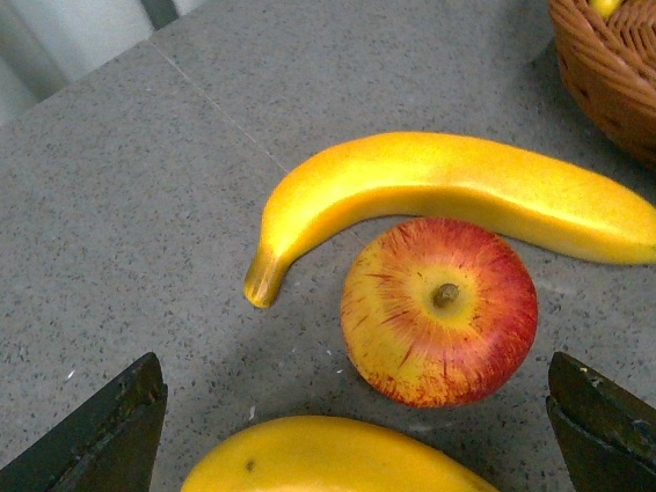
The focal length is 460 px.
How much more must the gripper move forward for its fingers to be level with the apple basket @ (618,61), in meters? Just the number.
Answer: 0.126
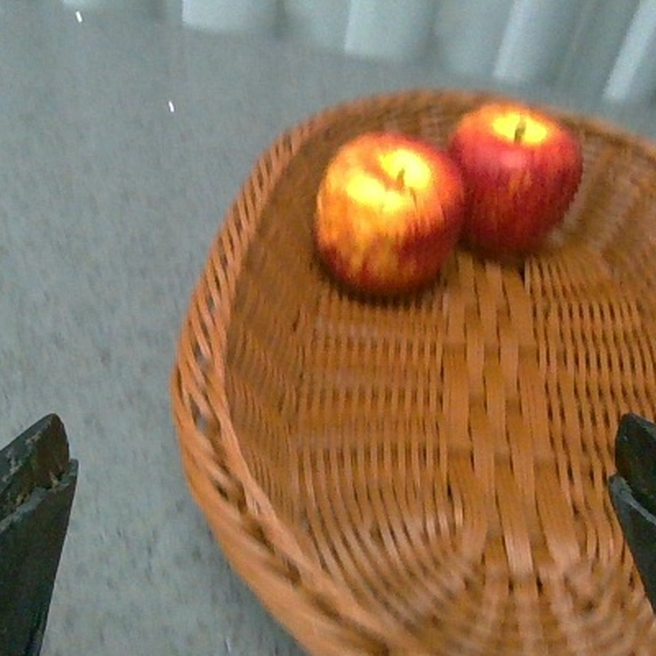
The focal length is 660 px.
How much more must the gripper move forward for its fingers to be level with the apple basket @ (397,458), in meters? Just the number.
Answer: 0.104
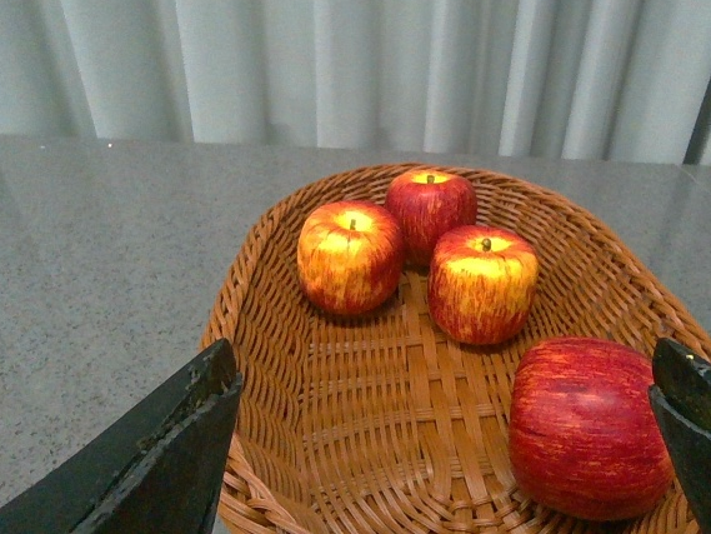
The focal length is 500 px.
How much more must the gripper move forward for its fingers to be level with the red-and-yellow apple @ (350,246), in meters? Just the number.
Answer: 0.175
